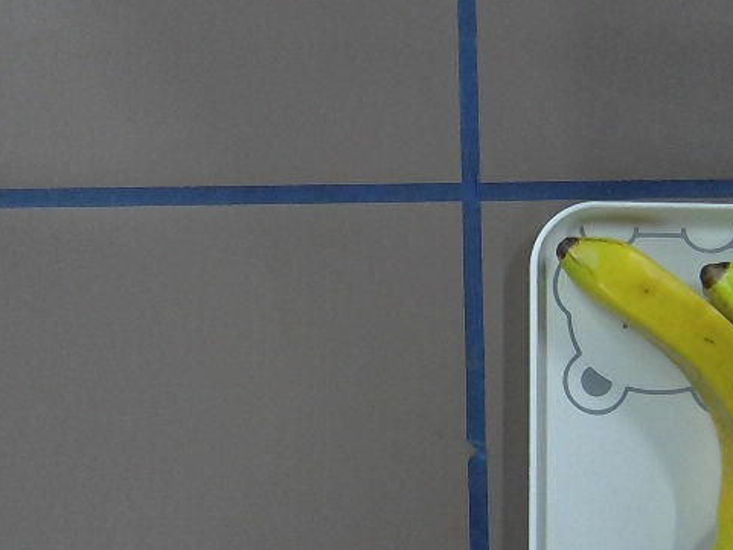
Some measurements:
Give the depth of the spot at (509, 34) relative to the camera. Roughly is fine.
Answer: roughly 15 inches
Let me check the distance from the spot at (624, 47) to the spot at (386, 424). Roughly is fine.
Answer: roughly 9 inches
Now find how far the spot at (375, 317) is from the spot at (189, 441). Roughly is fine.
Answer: roughly 5 inches
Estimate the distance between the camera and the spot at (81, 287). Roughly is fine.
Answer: roughly 15 inches
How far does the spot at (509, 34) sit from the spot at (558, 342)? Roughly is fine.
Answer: roughly 7 inches
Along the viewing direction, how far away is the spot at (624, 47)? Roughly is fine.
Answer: roughly 15 inches
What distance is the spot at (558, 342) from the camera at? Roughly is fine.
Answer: roughly 15 inches
